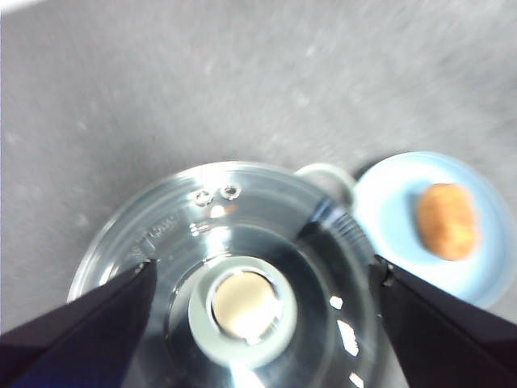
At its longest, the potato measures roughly 8.9 cm.
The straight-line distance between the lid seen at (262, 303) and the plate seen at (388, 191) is 29.6 cm.
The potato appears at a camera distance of 41.0 cm.
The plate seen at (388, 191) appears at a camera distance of 47.1 cm.
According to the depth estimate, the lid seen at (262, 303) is 23.3 cm from the camera.
